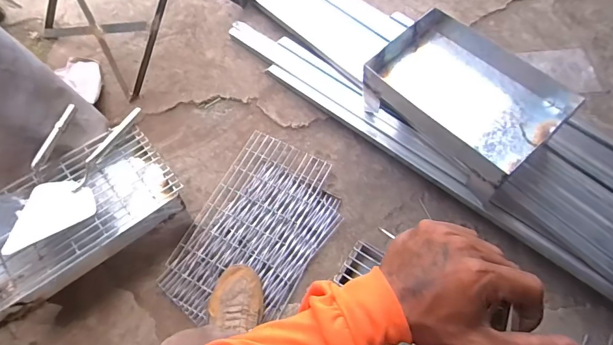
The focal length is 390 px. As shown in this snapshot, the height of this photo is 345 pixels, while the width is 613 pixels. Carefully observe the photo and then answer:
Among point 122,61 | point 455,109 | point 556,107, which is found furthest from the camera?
point 122,61

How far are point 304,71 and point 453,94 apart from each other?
1.316 feet

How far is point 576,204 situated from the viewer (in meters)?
0.787

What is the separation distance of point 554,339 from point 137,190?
2.408 feet

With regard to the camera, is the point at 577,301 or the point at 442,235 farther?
the point at 577,301

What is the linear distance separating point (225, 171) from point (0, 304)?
0.508 meters

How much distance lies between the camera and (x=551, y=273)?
2.744 ft

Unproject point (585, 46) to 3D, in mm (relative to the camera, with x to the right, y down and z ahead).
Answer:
(799, -360, 1101)

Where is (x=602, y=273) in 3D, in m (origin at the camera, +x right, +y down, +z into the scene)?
(0.570, 0.193, 0.741)

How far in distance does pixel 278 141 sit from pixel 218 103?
229 millimetres

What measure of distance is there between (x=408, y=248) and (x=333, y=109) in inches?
29.31

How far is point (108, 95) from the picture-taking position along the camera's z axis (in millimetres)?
1097

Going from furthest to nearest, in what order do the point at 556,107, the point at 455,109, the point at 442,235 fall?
1. the point at 455,109
2. the point at 556,107
3. the point at 442,235

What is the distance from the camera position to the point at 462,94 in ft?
2.946

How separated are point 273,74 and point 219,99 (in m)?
0.168

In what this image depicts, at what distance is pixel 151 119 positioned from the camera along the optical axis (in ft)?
3.458

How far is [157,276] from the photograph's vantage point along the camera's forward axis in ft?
2.807

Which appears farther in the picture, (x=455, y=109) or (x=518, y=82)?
(x=455, y=109)

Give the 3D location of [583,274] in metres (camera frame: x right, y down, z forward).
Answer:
(0.556, 0.204, 0.773)

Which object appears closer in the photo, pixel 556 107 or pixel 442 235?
pixel 442 235

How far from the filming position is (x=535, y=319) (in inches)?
10.86

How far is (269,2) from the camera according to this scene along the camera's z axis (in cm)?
120.0

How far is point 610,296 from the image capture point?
0.753m
